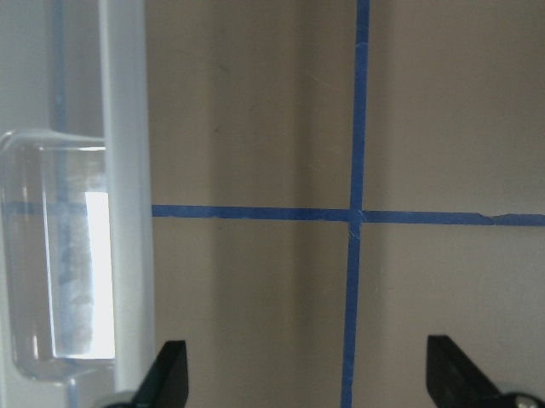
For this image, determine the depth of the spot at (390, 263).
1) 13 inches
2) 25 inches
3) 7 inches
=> 1)
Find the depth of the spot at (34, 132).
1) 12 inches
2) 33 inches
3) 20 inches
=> 1)
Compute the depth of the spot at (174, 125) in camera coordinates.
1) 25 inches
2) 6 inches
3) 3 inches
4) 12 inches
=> 4)
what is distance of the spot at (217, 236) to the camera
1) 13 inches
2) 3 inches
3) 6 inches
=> 1)
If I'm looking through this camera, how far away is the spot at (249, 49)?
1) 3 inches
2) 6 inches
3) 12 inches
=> 3)
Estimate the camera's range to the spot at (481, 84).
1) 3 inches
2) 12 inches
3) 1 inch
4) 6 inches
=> 2)
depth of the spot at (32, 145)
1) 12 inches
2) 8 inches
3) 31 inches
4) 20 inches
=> 1)
